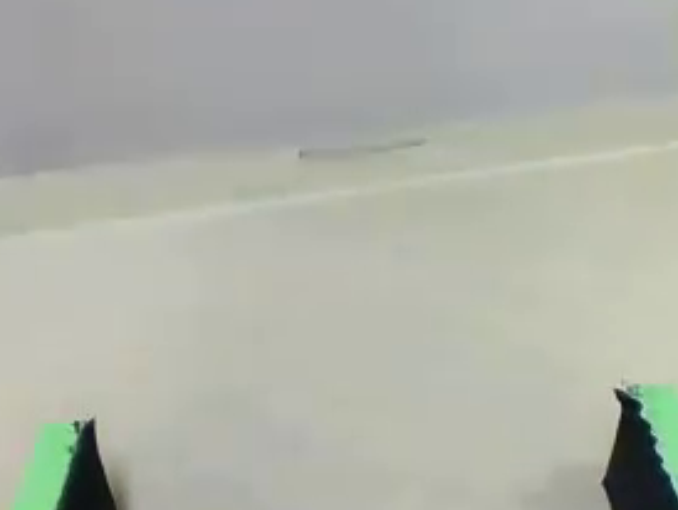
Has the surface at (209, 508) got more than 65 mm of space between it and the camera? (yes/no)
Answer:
yes
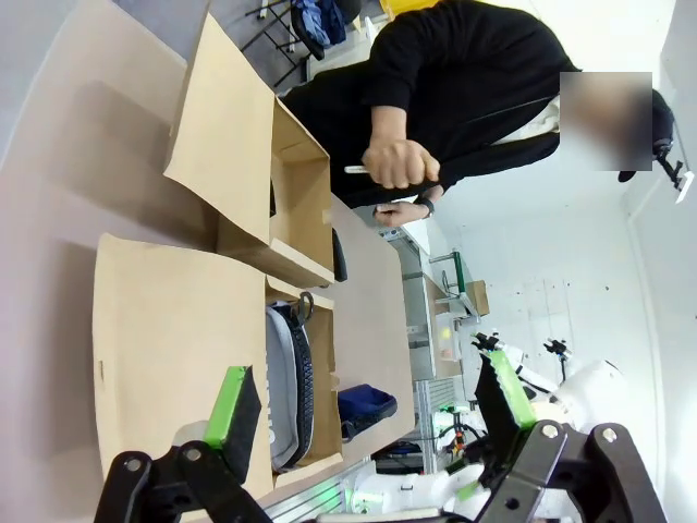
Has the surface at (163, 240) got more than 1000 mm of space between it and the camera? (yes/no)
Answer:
no
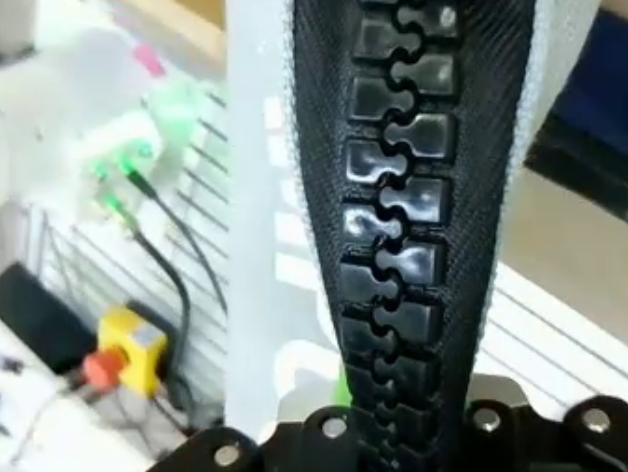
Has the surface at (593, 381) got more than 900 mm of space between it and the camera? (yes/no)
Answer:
no
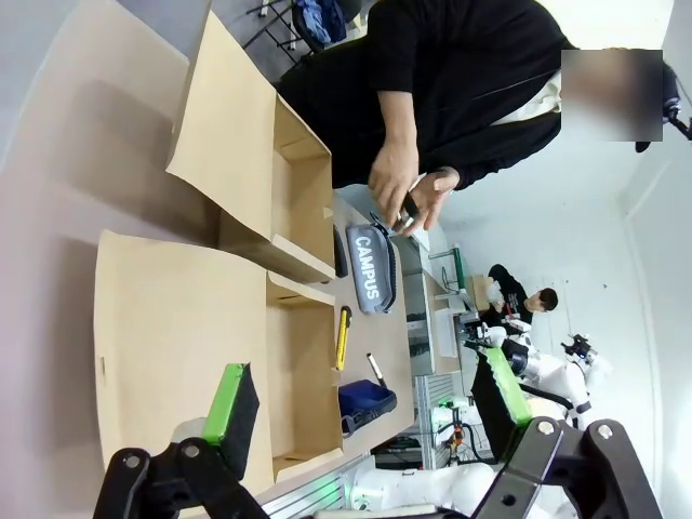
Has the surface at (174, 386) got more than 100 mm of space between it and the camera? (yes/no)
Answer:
yes
